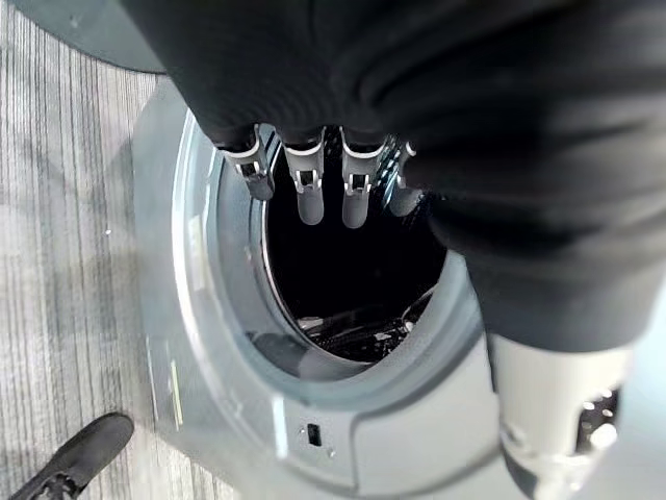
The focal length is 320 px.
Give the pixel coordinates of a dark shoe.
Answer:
[73,458]

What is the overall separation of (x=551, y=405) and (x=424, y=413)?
0.494ft

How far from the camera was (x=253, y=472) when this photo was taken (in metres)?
0.336

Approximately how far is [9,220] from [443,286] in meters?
0.575

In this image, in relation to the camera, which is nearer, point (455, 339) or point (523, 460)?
point (523, 460)

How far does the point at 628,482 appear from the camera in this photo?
0.140m

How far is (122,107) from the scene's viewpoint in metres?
0.550

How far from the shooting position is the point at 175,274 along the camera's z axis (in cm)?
40.0

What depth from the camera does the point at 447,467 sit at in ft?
0.657

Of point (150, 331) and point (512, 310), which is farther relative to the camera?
point (150, 331)

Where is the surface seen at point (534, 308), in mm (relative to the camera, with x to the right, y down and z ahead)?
(38, 8, 64)

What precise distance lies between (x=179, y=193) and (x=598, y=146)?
16.28 inches

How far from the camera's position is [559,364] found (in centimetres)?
6.7

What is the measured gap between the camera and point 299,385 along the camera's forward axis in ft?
0.950

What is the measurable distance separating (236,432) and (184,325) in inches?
5.53

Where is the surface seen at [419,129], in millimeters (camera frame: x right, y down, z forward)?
(15, -27, 62)

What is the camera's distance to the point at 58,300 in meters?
0.471

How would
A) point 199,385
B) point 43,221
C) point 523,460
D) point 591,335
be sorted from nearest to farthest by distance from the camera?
point 591,335, point 523,460, point 199,385, point 43,221
